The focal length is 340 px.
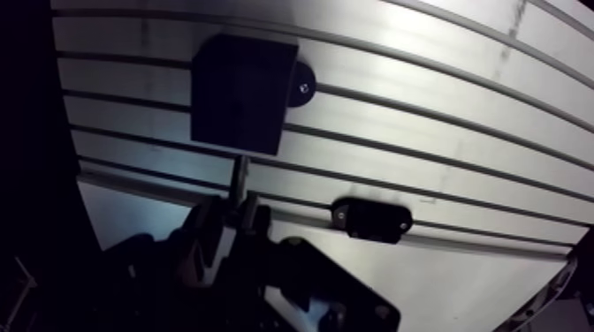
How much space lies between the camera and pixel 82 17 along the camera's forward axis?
271mm

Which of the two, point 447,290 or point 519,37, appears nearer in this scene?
point 519,37

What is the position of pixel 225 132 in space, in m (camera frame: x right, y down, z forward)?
(-0.054, -0.034, 0.268)

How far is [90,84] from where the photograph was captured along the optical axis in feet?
1.057

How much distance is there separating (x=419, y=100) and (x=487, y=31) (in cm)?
9.9

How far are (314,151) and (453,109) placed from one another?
0.153m

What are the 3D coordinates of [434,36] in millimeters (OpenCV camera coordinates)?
(126, -124, 265)

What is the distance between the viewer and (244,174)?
0.198 metres

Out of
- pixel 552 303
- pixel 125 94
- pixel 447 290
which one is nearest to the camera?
pixel 125 94

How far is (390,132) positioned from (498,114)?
12.2 centimetres

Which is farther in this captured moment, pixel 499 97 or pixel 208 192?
pixel 208 192

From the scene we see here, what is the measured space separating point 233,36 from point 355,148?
6.60 inches

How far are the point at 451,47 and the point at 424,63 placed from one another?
0.031m

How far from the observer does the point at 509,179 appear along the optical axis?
0.357 m

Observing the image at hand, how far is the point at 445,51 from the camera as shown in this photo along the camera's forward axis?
0.894 ft

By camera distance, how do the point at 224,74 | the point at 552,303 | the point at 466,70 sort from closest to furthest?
the point at 224,74 → the point at 466,70 → the point at 552,303

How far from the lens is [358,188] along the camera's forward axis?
385 mm

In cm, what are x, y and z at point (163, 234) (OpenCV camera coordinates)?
(-18.4, 8.4, 45.2)

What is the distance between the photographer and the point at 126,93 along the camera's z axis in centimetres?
32.8

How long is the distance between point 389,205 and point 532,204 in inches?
8.31

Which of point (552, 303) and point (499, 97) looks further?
point (552, 303)

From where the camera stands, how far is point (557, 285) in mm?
464

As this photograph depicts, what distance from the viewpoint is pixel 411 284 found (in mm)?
483
